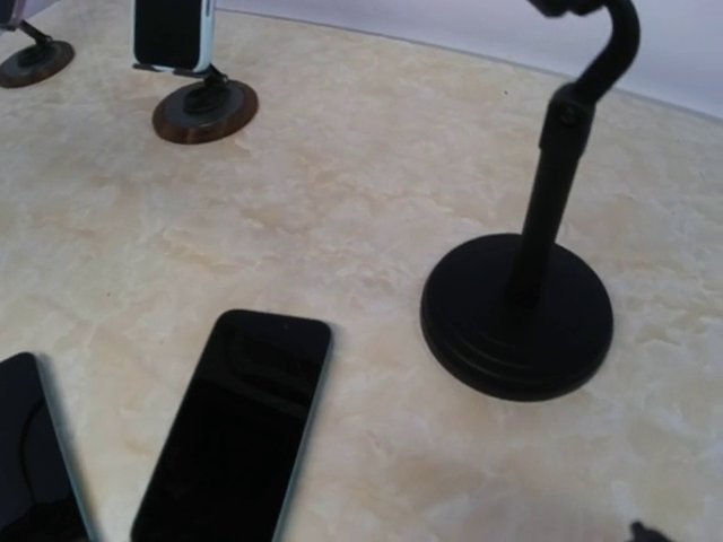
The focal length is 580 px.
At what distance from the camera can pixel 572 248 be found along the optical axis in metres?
0.366

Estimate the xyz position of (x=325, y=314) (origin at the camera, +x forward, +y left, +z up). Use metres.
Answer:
(0.341, 0.018, -0.026)

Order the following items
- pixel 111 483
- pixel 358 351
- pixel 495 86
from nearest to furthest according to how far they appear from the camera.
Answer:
1. pixel 111 483
2. pixel 358 351
3. pixel 495 86

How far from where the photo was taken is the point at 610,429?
0.283 metres

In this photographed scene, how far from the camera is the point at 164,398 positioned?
0.307 metres

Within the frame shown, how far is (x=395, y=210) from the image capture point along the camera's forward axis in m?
0.395

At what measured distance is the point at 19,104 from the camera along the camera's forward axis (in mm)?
527

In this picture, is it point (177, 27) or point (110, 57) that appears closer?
point (177, 27)

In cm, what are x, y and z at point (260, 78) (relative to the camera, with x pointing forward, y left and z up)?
(52.1, 9.0, 18.1)

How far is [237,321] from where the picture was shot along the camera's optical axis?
0.330 metres

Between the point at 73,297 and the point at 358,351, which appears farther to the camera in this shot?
the point at 73,297

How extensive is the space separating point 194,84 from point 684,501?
1.619 ft

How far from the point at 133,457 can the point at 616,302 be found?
0.293 metres

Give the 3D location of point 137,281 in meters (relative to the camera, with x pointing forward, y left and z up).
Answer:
(0.363, 0.143, -0.007)

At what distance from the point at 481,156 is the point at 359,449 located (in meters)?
0.250

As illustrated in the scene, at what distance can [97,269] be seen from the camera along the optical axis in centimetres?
37.2

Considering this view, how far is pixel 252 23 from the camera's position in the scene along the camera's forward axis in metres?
0.603

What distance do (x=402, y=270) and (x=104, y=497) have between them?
0.216 metres

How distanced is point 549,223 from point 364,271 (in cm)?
13.0

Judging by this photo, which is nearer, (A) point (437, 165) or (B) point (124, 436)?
(B) point (124, 436)

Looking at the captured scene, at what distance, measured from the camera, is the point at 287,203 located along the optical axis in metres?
0.405

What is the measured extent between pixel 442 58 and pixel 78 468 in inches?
18.14

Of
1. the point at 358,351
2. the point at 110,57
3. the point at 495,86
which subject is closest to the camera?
the point at 358,351
